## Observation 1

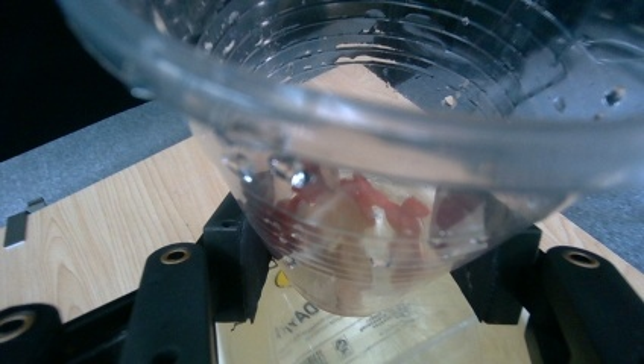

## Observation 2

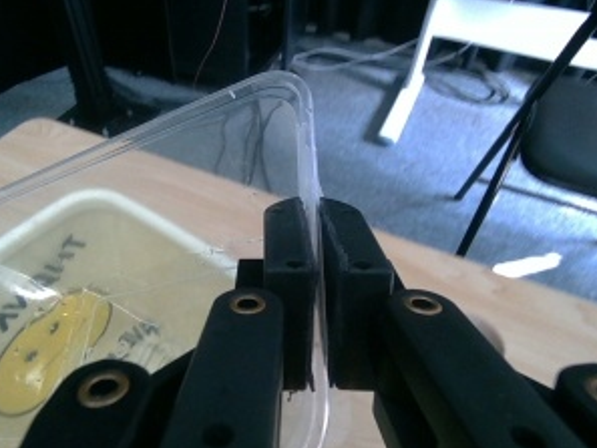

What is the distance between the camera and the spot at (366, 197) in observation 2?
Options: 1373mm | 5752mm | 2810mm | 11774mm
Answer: 1373mm
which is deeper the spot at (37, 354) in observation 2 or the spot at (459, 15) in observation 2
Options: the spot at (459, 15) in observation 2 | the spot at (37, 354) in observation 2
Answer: the spot at (459, 15) in observation 2
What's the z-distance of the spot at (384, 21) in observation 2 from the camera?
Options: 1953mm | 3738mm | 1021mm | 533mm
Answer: 1953mm
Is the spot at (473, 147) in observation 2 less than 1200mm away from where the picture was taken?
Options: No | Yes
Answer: No
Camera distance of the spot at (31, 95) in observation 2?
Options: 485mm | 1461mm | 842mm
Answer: 1461mm
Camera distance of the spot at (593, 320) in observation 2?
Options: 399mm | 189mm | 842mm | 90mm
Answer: 399mm
